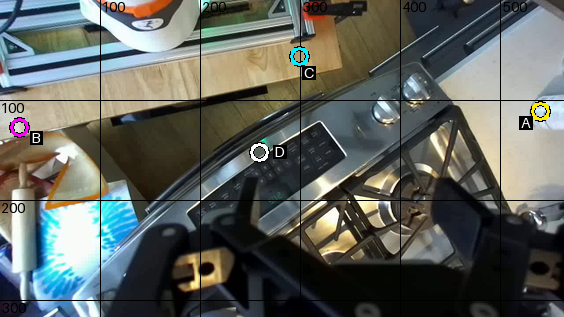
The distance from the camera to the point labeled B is 19.9 in.
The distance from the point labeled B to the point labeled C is 18.6 in.
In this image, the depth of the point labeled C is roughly 23.3 in.
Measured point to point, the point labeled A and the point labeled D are 23.3 in apart.
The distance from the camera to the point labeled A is 26.6 in.
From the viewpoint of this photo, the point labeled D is 23.5 in away.
